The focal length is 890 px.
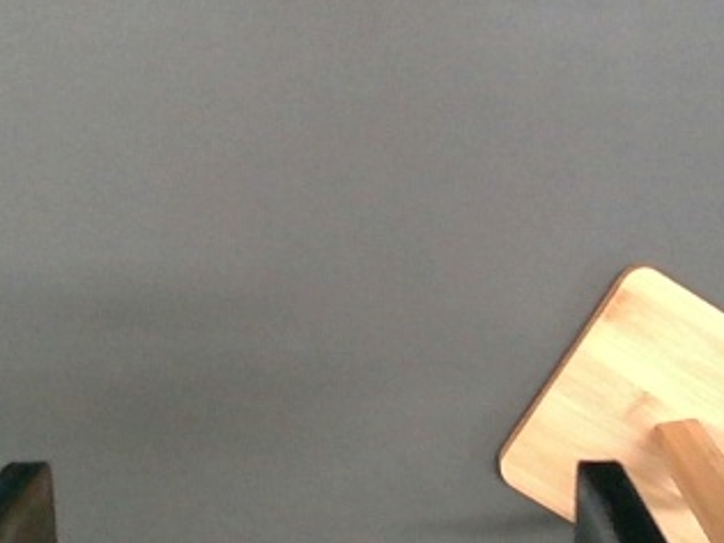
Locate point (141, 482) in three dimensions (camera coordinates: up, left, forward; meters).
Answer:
(-0.136, 0.144, 0.594)

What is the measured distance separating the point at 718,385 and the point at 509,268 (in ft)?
0.474

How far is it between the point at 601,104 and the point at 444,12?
108mm

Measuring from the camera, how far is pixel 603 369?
550 millimetres

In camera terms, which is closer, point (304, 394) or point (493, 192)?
point (493, 192)

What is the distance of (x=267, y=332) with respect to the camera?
22.29 inches

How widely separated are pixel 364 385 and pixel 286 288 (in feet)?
0.258

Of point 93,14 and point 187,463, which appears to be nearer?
point 93,14

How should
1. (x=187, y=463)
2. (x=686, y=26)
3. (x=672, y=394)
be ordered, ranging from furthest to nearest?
(x=187, y=463) → (x=672, y=394) → (x=686, y=26)

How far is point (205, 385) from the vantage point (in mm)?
576

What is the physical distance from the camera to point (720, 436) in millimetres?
555

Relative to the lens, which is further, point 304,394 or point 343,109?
point 304,394

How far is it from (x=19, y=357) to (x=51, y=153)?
13.5 centimetres

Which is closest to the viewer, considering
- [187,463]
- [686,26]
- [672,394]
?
[686,26]

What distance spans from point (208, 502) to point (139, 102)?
0.262m

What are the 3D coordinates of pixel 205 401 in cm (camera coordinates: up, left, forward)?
(-8.2, 10.0, 57.9)

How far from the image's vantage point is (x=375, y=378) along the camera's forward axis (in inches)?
22.43

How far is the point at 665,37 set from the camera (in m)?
0.513

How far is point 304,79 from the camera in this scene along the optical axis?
52.9 cm

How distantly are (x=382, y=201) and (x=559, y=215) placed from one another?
108mm

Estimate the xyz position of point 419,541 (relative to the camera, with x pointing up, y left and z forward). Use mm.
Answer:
(-173, -37, 594)

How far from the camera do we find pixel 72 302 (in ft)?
1.863

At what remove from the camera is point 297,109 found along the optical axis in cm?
53.3
